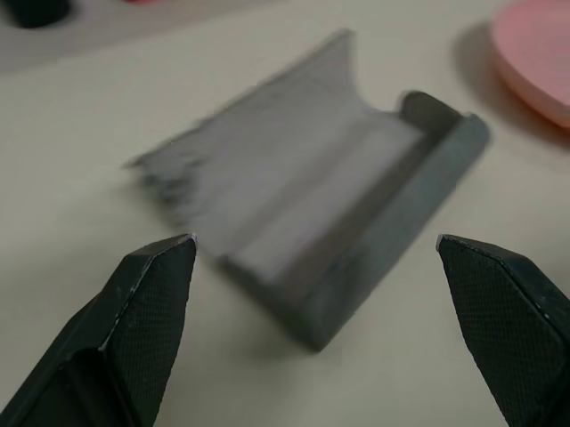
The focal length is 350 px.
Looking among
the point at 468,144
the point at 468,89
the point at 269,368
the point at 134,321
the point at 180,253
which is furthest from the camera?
the point at 468,89

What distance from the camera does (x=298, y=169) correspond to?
8.19 inches

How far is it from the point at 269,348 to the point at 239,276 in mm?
34

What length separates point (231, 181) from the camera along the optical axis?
0.197 metres

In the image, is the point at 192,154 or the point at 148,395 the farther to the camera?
the point at 192,154

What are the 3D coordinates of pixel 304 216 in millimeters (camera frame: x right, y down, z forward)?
(10, 1, 188)

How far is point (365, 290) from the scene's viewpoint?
0.469ft

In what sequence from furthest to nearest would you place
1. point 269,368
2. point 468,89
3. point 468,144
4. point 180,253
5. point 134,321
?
point 468,89, point 468,144, point 269,368, point 180,253, point 134,321

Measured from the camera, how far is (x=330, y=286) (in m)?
0.131

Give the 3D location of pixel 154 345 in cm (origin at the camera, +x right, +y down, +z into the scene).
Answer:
(-2.6, 2.6, 7.0)

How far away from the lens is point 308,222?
18.6cm

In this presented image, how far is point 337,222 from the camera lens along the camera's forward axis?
185 millimetres

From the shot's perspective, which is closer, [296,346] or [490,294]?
[490,294]

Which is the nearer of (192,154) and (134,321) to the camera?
(134,321)

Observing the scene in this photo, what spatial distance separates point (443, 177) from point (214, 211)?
0.118 m

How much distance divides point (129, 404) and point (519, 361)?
0.239ft

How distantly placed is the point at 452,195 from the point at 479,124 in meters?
0.040

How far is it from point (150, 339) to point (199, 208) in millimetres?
121

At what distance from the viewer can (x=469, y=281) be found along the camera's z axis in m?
0.086

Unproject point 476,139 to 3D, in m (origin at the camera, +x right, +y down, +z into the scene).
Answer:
(0.103, -0.041, 0.187)

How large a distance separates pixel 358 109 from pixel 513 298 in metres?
0.191

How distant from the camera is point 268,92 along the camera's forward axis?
189 mm

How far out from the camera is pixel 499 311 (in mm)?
73
